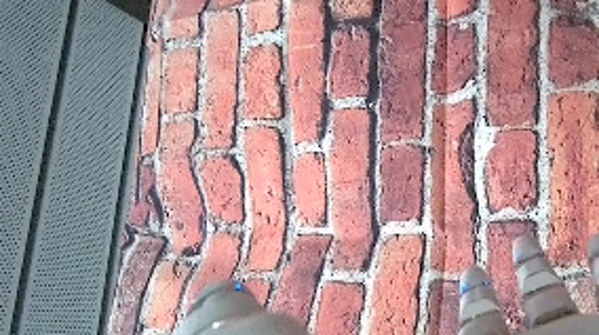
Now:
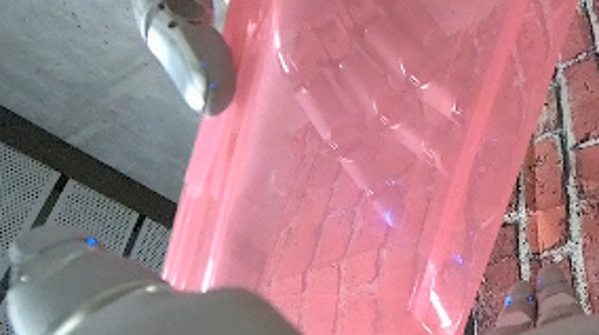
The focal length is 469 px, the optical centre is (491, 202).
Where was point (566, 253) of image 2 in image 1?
[471, 22]
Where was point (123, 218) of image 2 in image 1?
out of view
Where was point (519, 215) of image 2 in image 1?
out of view
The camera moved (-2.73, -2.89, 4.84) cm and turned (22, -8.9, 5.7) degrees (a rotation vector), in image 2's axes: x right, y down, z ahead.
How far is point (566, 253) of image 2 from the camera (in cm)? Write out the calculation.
Same point in image 1: (471, 22)
Lens distortion: small, but non-square pixels can throw off triangulation
Depth ≈ 53.8 cm
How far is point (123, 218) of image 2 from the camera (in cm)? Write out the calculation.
Same point in image 1: out of view, so can't triangulate
Depth ≈ 133.1 cm
